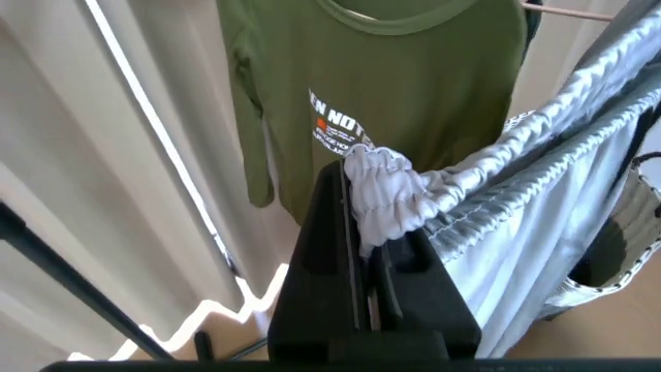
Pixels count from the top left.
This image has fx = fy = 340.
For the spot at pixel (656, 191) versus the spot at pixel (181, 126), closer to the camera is the spot at pixel (181, 126).
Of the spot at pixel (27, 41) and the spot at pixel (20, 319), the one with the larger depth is the spot at pixel (20, 319).
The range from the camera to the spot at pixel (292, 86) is 44.4 cm.
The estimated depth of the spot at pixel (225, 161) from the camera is 69.0 cm.
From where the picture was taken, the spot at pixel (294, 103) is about 46.2 cm away.
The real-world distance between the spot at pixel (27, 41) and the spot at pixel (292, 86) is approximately 35.5 cm.
